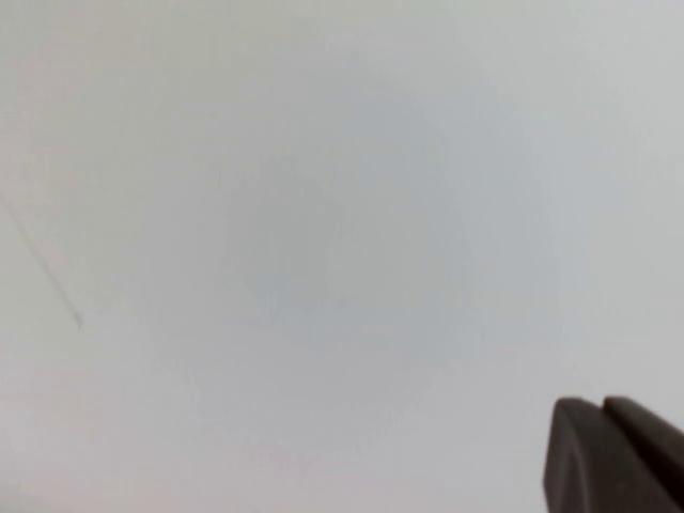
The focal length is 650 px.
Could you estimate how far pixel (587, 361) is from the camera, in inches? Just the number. 20.6
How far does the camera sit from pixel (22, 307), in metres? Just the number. 0.546
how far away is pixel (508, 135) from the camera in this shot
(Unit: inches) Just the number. 19.1
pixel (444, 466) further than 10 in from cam Yes
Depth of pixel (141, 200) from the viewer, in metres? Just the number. 0.518
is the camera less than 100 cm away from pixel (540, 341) Yes
